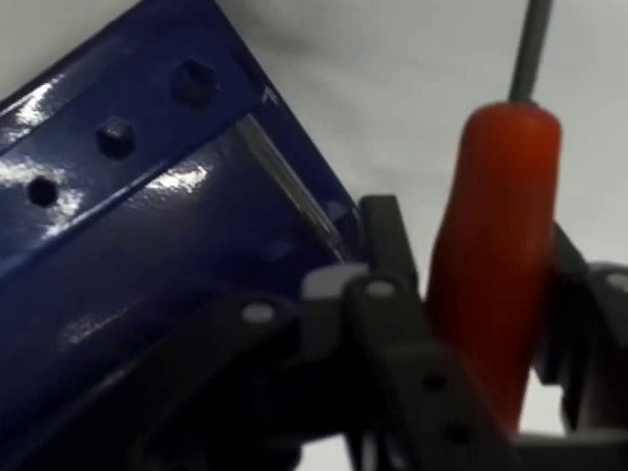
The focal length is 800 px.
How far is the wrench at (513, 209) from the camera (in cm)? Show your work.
Real size ~ 1.9 cm
Endpoints: (450, 199), (554, 217)
Size in pixels = sqrt((554 - 450)**2 + (217 - 199)**2) = 106 px
Depth = focal length * real size / size in pixels = 800 * 1.9 / 106 = 14.3 cm
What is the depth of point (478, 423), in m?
0.089
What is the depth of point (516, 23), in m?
0.275
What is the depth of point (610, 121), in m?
0.288
